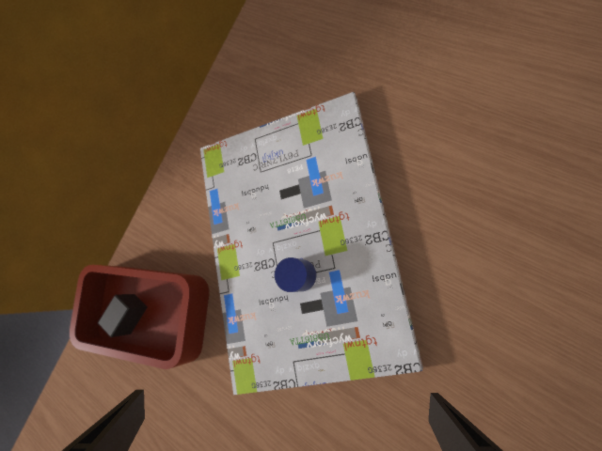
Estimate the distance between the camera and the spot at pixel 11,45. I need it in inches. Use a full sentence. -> In camera coordinates, the spot at pixel 11,45 has a depth of 20.5 inches.
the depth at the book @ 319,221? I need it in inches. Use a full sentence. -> The book @ 319,221 has a depth from the camera of 13.1 inches.
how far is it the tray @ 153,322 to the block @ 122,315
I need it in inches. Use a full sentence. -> Taking depth into account, the tray @ 153,322 and the block @ 122,315 are 1.3 inches apart.
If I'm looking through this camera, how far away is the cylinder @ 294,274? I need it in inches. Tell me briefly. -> The cylinder @ 294,274 lies at roughly 12.0 inches from the camera.
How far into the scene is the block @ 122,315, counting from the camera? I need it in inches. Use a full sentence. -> The z-distance from the camera to the block @ 122,315 is 14.6 inches.
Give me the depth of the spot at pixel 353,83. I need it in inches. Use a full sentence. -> The spot at pixel 353,83 appears at a camera distance of 14.0 inches.
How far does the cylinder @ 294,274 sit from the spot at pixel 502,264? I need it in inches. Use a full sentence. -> Measured point to point, the spot at pixel 502,264 and the cylinder @ 294,274 are 6.4 inches apart.
